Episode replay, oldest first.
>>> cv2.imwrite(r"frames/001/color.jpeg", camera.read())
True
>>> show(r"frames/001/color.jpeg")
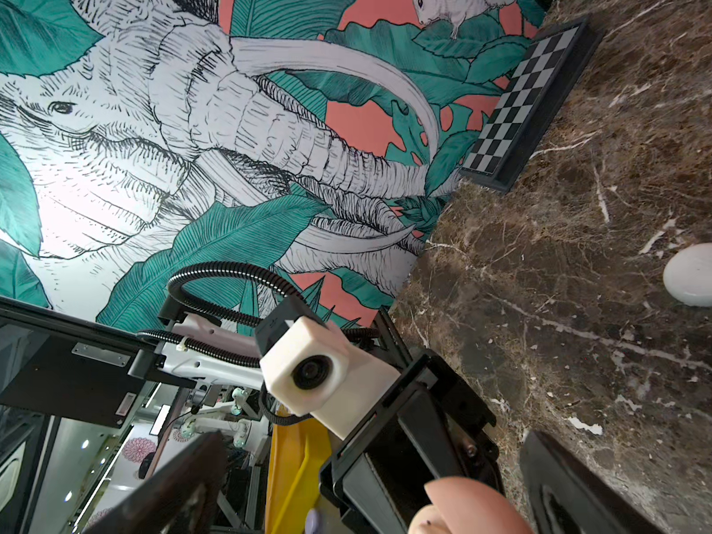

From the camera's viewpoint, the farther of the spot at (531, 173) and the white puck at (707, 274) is the spot at (531, 173).
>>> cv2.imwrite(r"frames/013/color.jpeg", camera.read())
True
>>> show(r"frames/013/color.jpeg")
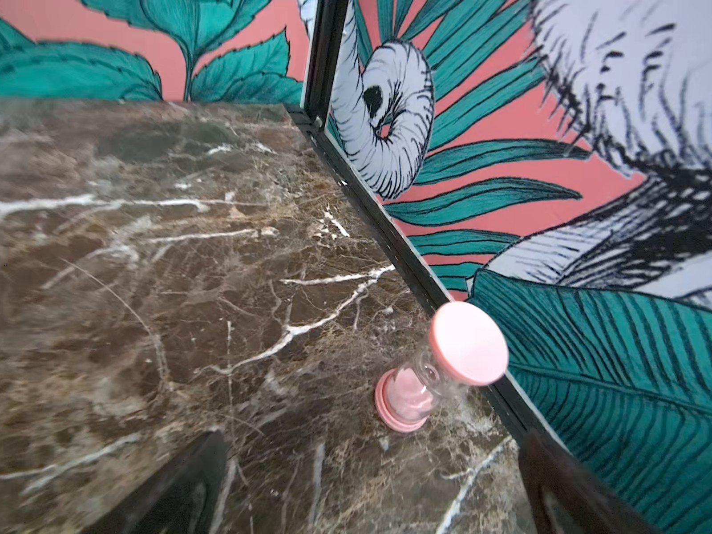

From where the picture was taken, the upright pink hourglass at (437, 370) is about 6.2 in away.
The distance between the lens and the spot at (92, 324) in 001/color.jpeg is 26.9 in.
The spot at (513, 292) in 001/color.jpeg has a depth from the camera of 16.3 in.
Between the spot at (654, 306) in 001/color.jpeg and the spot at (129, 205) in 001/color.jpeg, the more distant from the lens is the spot at (129, 205) in 001/color.jpeg.
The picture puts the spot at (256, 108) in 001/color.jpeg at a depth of 23.8 in.
